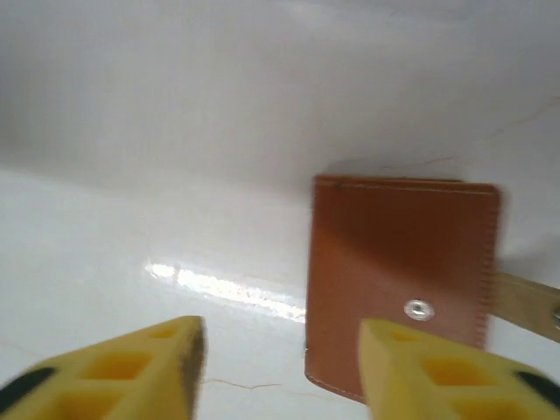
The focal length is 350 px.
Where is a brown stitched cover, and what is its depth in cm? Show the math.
Position in the image: (395, 241)
Edge pixels: (308, 284), (491, 297)
Size in pixels = sqrt((491 - 308)^2 + (297 - 284)^2) = 183 px
Physical size: about 7.6 cm
Distance from the camera = focal length * physical size / size in pixels = 350 * 7.6 / 183 = 14.5 cm
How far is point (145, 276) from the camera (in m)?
0.20
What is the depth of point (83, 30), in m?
0.18
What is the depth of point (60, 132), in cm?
19.5
